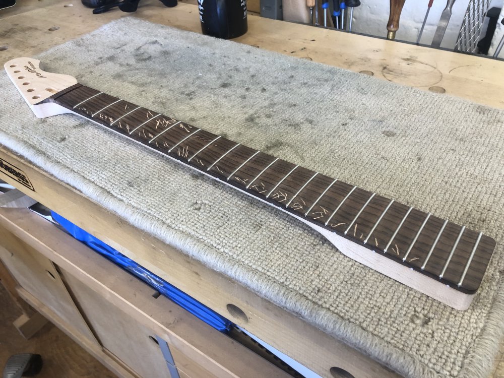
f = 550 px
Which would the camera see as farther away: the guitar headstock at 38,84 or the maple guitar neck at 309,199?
guitar headstock
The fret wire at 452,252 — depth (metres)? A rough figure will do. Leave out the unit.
0.49
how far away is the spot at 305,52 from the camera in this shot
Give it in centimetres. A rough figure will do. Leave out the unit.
91
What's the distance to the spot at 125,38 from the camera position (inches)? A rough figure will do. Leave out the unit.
36
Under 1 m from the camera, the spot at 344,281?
Yes
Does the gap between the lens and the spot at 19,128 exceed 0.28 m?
Yes
